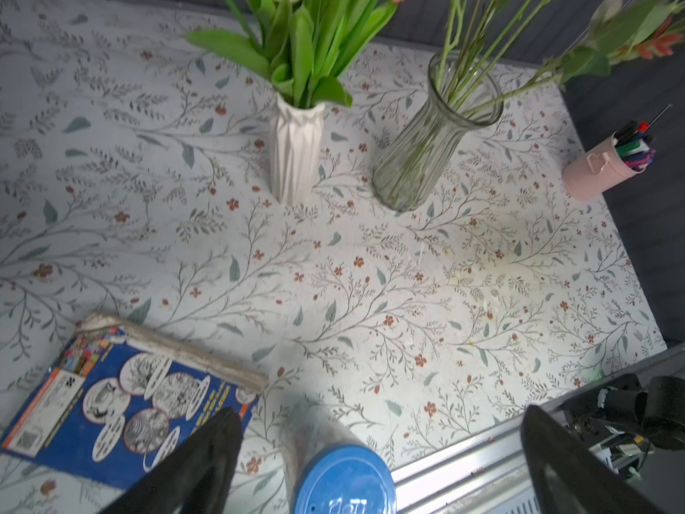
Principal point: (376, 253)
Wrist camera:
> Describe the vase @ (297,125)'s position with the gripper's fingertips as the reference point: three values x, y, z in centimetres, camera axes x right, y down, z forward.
(-8.4, -17.7, 20.1)
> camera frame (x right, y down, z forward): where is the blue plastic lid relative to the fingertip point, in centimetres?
(-1.8, 8.1, 8.1)
